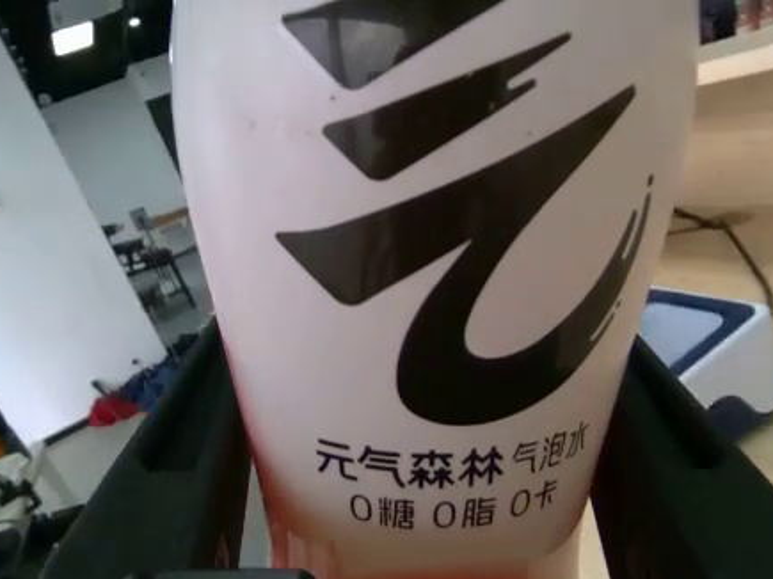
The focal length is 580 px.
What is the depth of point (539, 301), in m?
0.066
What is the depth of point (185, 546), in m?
0.069
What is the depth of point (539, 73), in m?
0.055
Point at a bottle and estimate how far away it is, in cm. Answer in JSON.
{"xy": [432, 144], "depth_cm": 5.7}
